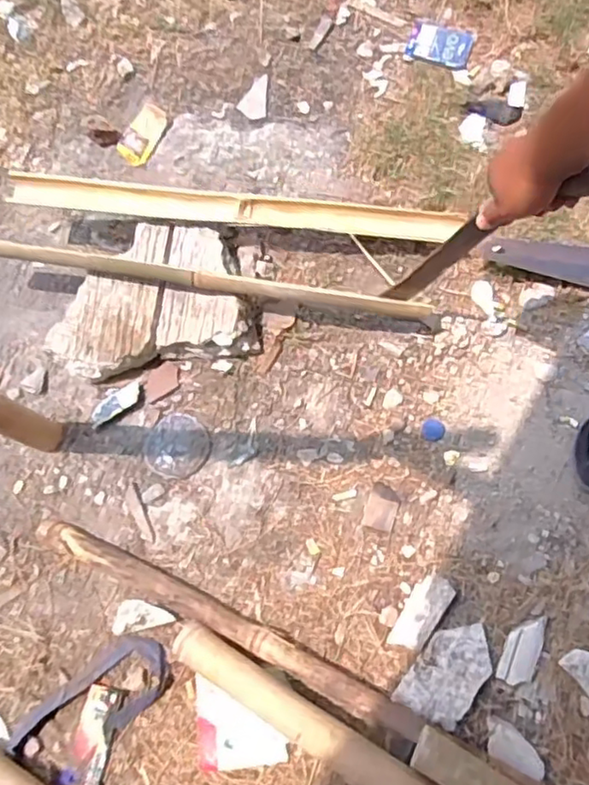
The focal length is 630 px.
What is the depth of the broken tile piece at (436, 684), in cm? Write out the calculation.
Endpoints: (479, 623), (421, 716)
Actual size: about 13.5 cm
Apparent size = sqrt((479 - 421)^2 + (716 - 623)^2) = 110 px
Depth = focal length * actual size / apparent size = 630 * 13.5 / 110 = 77.3 cm
